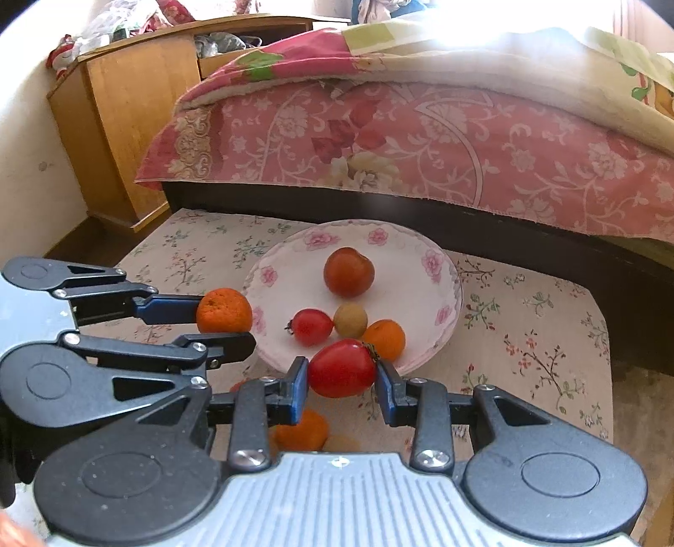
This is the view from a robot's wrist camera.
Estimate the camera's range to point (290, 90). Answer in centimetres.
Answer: The depth is 29.9 centimetres.
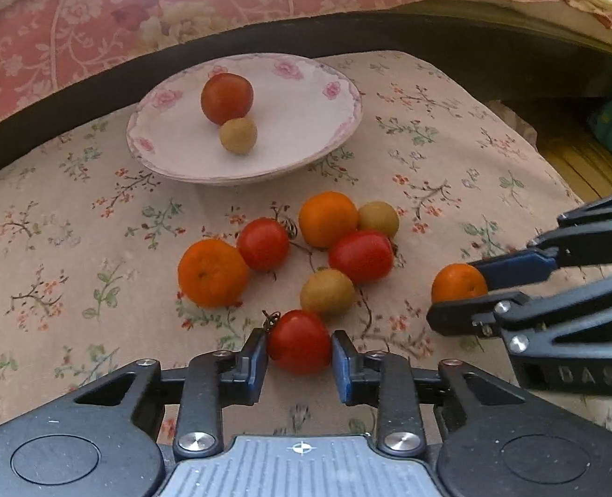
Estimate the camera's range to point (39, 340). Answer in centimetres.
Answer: The depth is 16.5 centimetres.
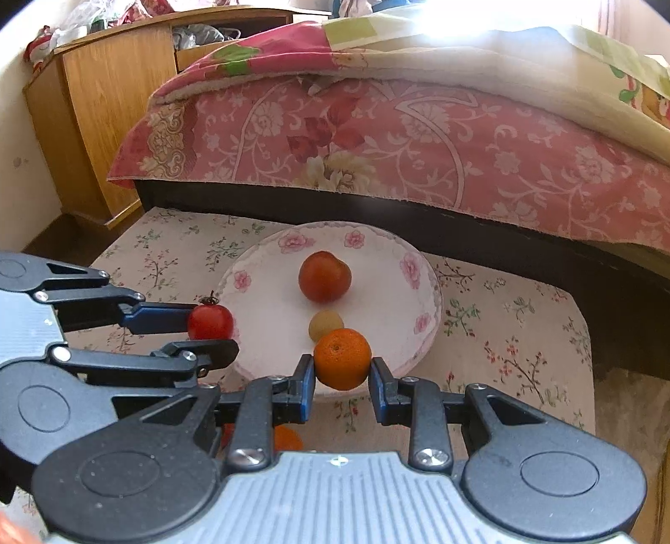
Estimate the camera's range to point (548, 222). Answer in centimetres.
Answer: The depth is 23.6 centimetres.
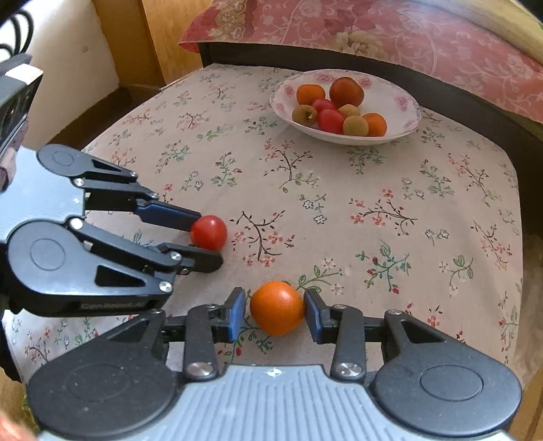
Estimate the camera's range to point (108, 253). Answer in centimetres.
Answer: The depth is 11.1 centimetres.
